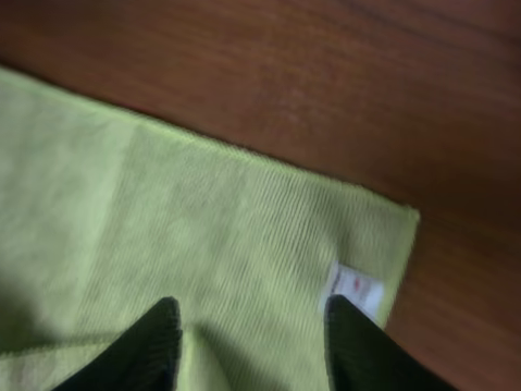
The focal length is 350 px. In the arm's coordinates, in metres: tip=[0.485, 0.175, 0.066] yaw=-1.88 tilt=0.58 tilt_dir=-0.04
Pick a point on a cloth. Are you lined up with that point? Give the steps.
Cloth: at (85, 211)
Spot straight below the gripper: (274, 287)
Gap right in the picture ≈ -0.101 m
Gap up in the picture ≈ 0.037 m
Picture right, in the arm's axes = (cos(yaw), sin(yaw)) = (cos(-1.88), sin(-1.88)) = (-0.304, -0.953)
Picture up, in the arm's axes = (-sin(yaw), cos(yaw)) = (0.953, -0.304)
Move = gap right * picture right + gap up * picture up = -0.101 * (-0.304, -0.953) + 0.037 * (0.953, -0.304) = (0.066, 0.085) m
Goal = tip + move = (0.485, 0.175) + (0.066, 0.085) = (0.551, 0.260) m
Distance to move = sqrt(0.066^2 + 0.085^2) = 0.108 m
Lined up (within 0.02 m)? 0.108 >= 0.02, so no
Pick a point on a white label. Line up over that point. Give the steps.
White label: at (349, 283)
Spot straight below the gripper: (274, 287)
Gap right in the picture ≈ 0.034 m
Gap up in the picture ≈ 0.003 m
Picture right, in the arm's axes = (cos(yaw), sin(yaw)) = (cos(-1.88), sin(-1.88)) = (-0.304, -0.953)
Picture up, in the arm's axes = (-sin(yaw), cos(yaw)) = (0.953, -0.304)
Move = gap right * picture right + gap up * picture up = 0.034 * (-0.304, -0.953) + 0.003 * (0.953, -0.304) = (-0.007, -0.033) m
Goal = tip + move = (0.485, 0.175) + (-0.007, -0.033) = (0.478, 0.142) m
Distance to move = sqrt((-0.007)^2 + (-0.033)^2) = 0.034 m
Lined up before the move (within 0.02 m)? 0.034 >= 0.02, so no
